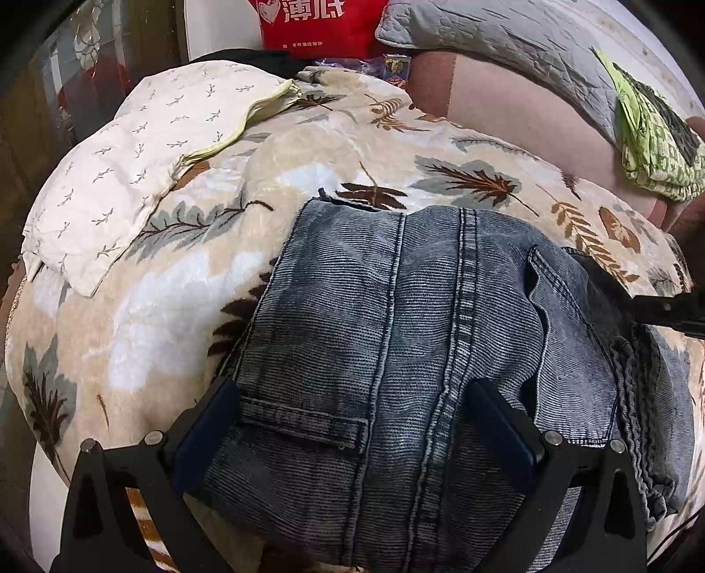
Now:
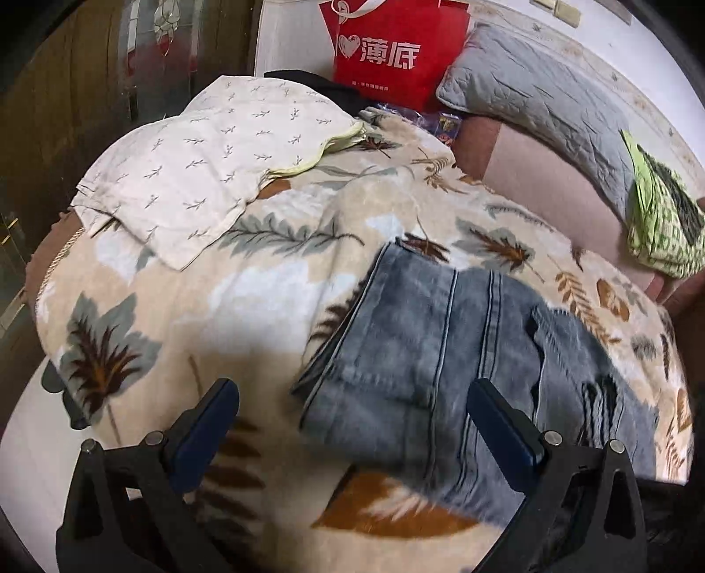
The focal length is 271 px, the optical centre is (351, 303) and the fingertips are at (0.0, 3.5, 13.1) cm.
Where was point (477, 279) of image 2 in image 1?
[438, 222]
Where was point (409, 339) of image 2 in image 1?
[329, 336]
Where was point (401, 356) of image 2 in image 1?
[318, 367]
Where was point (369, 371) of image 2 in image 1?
[274, 398]
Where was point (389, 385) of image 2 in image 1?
[302, 416]
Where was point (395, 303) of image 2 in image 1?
[309, 283]
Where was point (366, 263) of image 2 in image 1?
[279, 233]
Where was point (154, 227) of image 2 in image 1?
[64, 257]
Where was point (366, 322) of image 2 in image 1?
[269, 320]
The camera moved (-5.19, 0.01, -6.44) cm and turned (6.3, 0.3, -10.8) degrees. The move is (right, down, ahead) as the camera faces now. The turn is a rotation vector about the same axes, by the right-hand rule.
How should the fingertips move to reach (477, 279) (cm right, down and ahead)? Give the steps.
Same point in image 1: (438, 222)
Lens distortion: too large to triangulate
Estimated depth ≈ 21.4 cm
Right of the camera ≈ 10.8 cm
Down from the camera ≈ -2.0 cm
From the fingertips = (right, down, depth) - fingertips = (10.8, -2.0, 21.4) - (0.0, 3.5, 13.1) = (10.8, -5.5, 8.3) cm
Between the fingers? no
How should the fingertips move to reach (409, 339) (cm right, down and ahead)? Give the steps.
Same point in image 1: (329, 336)
Lens distortion: small
With the camera's turn undone = (329, 336) rotated by (-6.3, -0.3, 10.8) degrees = (318, 362)
Disparity in x = 318 - 409 = -91 px
Pixels from centre = 318 - 351 = -33 px
Depth = (focal length · move right - pixels from centre · move ahead) / disparity = (271 · (-5.19) - (-33) · (-6.44)) / (-91) = (-1406.49 - 212.52) / (-91) = -1619.01 / (-91) = 17.8 cm
Right of the camera = (x - centre x) · depth / focal length = (409 - 351) · 17.8 / 271 = 3.8 cm
Down from the camera = (y - centre y) · depth / focal length = (339 - 303) · 17.8 / 271 = 2.4 cm
From the fingertips = (right, down, depth) - fingertips = (3.8, 2.4, 17.8) - (0.0, 3.5, 13.1) = (3.8, -1.1, 4.7) cm
Between the fingers? no
